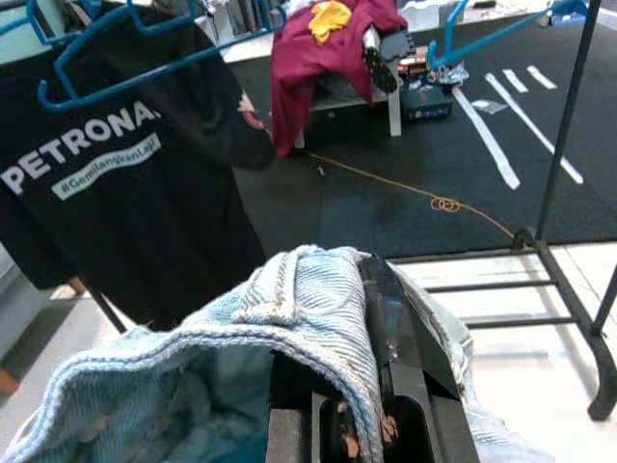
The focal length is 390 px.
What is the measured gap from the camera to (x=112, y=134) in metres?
0.561

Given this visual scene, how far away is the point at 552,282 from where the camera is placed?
0.896 metres

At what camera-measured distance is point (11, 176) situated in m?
0.515

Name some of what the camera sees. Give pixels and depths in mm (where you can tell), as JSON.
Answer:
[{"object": "blue hanger", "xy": [124, 43]}, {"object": "black T-shirt", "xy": [107, 194], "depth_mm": 604}]

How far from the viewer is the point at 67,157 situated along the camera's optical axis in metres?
0.546

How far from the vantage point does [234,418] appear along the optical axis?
104 millimetres

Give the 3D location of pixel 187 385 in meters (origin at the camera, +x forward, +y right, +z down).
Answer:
(0.097, -0.030, 0.040)

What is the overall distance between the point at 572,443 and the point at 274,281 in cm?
89.3

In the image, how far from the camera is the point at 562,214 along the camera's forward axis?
1.118m

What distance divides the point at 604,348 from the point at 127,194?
2.939 ft

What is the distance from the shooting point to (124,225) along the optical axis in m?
0.642

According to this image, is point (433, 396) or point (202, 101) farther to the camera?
point (202, 101)

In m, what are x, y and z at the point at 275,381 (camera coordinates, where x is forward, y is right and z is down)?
(0.065, -0.006, 0.026)

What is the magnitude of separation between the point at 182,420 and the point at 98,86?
511 mm

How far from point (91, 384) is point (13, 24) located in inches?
18.77

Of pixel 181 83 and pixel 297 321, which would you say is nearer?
pixel 297 321

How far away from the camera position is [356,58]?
1.340 metres

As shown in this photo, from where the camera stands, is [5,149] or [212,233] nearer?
[5,149]
